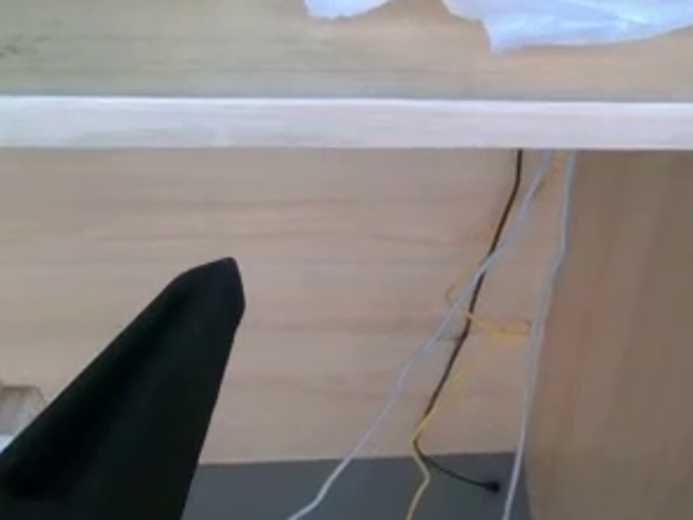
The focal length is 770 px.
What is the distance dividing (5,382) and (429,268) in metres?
0.611

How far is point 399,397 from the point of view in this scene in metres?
1.108

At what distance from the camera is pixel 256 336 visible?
1042mm

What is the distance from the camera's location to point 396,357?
1.040 meters

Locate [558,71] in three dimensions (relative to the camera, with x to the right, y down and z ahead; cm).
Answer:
(7.1, -6.3, 25.5)

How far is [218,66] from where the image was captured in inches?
10.71

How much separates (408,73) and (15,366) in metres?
0.977

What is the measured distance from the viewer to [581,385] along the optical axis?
779 mm

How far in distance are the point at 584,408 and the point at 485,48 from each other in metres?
0.597

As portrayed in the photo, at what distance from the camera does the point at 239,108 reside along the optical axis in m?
0.257

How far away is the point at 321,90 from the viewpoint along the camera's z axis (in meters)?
0.257

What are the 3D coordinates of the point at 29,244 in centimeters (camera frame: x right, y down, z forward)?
(-35.5, -1.3, 95.0)

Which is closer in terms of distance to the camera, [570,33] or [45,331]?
[570,33]

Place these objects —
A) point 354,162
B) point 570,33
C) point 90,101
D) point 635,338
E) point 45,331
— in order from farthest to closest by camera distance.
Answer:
point 45,331 → point 354,162 → point 635,338 → point 90,101 → point 570,33

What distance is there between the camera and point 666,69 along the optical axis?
0.252 m

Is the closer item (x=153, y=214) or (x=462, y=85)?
(x=462, y=85)

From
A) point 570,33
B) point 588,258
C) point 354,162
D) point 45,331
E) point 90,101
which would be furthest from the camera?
point 45,331

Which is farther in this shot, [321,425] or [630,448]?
[321,425]

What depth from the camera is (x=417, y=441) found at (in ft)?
3.848

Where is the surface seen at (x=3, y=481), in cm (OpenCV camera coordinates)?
(-3.5, 2.3, 8.6)

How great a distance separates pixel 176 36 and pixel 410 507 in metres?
0.967

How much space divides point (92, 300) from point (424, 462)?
20.80 inches

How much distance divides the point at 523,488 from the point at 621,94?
98.7 centimetres
